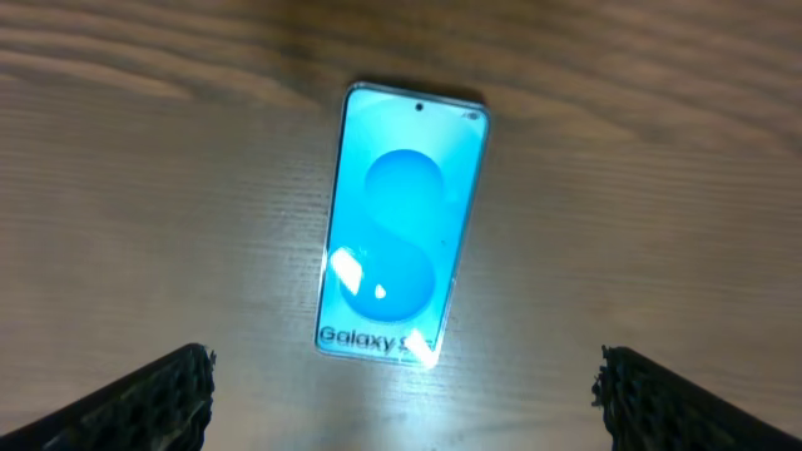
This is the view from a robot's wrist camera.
Question: What gripper opening do I need for the phone?
[A] 3.5 cm
[B] 0.9 cm
[C] 1.8 cm
[D] 6.8 cm
Answer: D

Question: How long is the phone, measured along its longest visible side?
[A] 6.6 cm
[B] 3.0 cm
[C] 31.4 cm
[D] 14.4 cm
Answer: D

Question: How far does the phone lie from the point of view of this shot?
[A] 19.2 cm
[B] 7.6 cm
[C] 4.8 cm
[D] 12.1 cm
Answer: A

